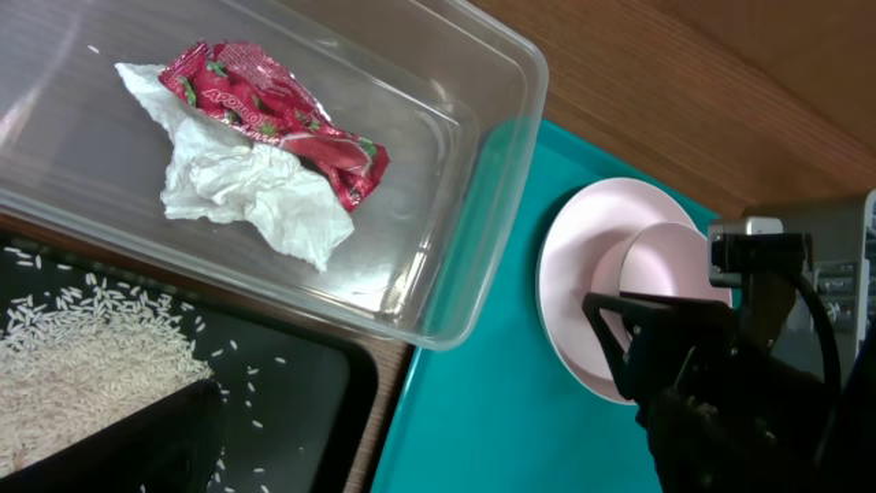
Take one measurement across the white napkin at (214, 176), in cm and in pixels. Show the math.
Actual span ≈ 5.7 cm
Edges: (186, 218), (242, 136)
Span in the image = √((242 - 186)² + (218 - 136)²) = 99 px
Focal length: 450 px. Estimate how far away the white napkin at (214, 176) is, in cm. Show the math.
Distance = focal length × actual span / span in the image = 450 × 5.7 / 99 = 25.9 cm
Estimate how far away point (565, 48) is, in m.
0.406
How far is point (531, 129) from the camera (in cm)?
25.3
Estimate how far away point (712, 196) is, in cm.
45.0
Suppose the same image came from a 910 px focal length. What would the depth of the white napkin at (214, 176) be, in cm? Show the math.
Distance = focal length × actual span / span in the image = 910 × 5.7 / 99 = 52.4 cm
